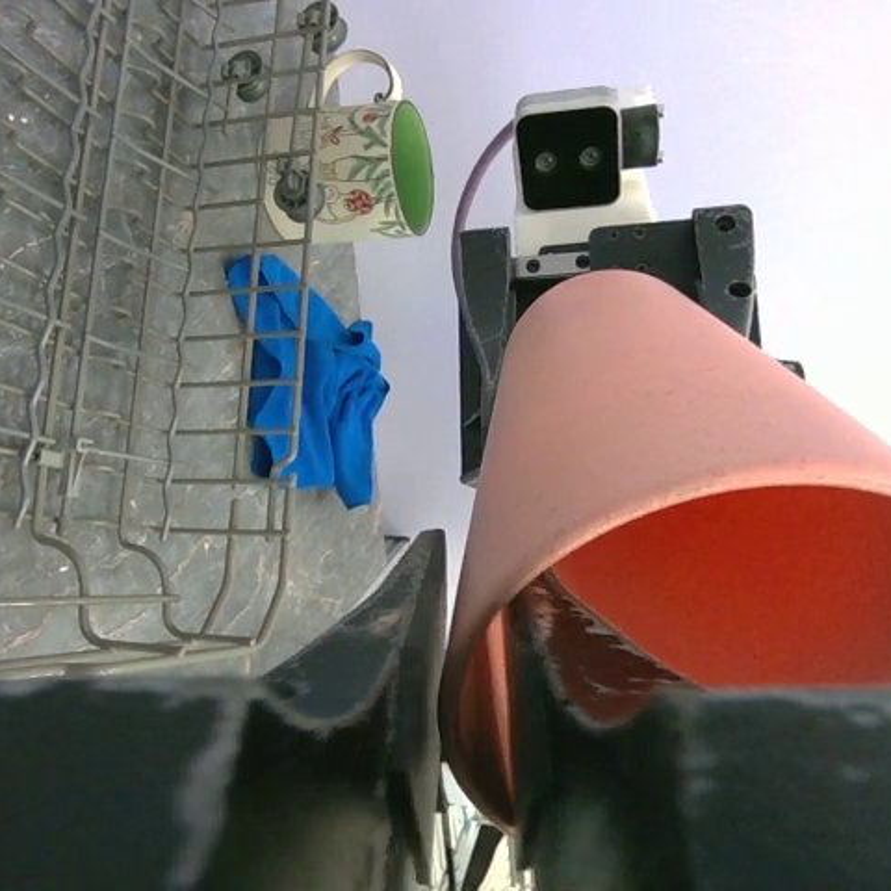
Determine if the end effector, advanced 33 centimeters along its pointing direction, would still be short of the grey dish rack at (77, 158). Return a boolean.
False
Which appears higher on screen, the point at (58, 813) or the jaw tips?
The jaw tips.
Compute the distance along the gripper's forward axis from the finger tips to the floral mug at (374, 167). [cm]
41.6 centimeters.
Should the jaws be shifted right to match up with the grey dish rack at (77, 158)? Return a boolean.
False
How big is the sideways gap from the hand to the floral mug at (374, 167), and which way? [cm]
7.5 centimeters to the left.
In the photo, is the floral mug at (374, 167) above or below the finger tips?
Above.
